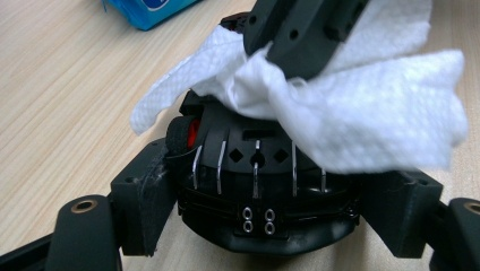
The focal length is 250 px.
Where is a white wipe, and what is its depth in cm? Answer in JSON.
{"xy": [373, 117], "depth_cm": 6.6}
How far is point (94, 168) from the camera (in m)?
0.142
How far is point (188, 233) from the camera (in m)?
0.113
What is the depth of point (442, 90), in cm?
7.2
